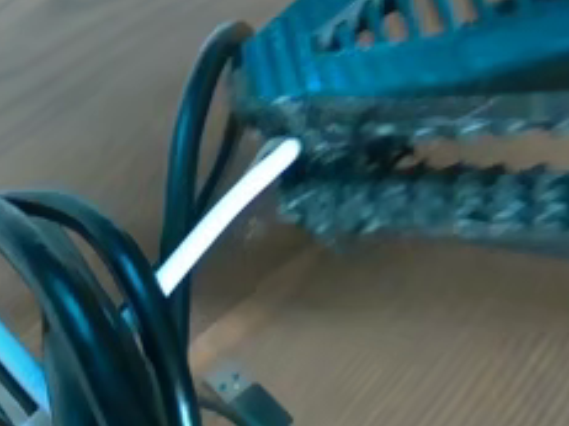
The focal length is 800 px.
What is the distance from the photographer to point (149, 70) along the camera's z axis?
51.9cm

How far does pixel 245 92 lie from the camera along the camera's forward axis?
128mm

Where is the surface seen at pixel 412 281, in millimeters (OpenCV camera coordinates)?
(64, 36, 421)

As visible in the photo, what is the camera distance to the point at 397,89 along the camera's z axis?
11.4cm

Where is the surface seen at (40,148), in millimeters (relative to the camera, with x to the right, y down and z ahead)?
(-146, -38, 469)

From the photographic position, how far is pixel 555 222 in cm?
13.1

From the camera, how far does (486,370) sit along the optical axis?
39.0cm

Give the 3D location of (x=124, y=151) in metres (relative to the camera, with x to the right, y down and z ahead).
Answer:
(-0.096, -0.036, 0.471)

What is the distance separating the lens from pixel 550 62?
0.103 meters

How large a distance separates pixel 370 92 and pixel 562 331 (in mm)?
325

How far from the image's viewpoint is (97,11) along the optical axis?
0.556m

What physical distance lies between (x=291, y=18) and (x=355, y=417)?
0.888 feet

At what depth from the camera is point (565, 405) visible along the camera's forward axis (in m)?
0.381

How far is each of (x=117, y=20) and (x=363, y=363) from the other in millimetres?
301

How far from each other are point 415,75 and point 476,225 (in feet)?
0.106

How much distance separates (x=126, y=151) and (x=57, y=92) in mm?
71

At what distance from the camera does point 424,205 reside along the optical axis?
0.137 meters
